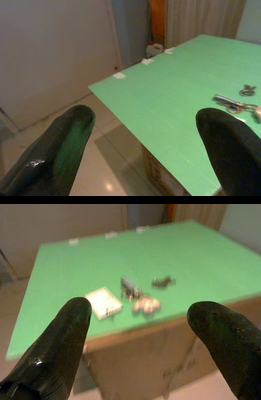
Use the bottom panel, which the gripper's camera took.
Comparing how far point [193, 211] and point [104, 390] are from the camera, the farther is point [193, 211].
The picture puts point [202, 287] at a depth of 35.9 cm.
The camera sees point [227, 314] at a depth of 7.5 cm.
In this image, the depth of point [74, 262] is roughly 48.5 cm.
